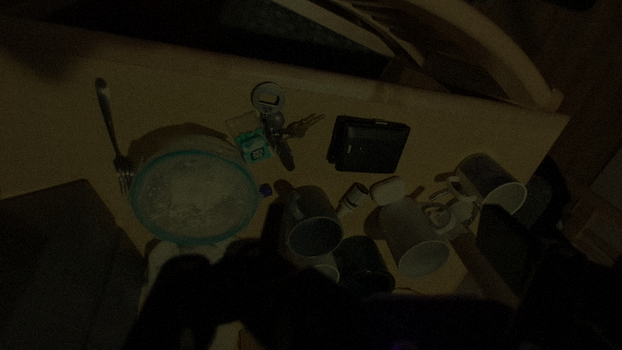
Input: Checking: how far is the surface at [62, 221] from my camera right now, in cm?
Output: 42.6 cm
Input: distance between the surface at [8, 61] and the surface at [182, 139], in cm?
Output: 20.5 cm
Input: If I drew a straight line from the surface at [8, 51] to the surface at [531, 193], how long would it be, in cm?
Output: 138.9 cm
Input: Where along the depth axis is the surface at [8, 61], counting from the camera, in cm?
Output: 40.7 cm
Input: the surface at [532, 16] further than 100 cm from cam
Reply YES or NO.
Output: YES
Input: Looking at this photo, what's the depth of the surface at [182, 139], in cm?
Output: 45.7 cm
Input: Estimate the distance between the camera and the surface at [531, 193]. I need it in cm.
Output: 123.2 cm
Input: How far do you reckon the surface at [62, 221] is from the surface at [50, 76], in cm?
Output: 17.4 cm
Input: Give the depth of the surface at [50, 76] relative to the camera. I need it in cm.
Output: 42.4 cm
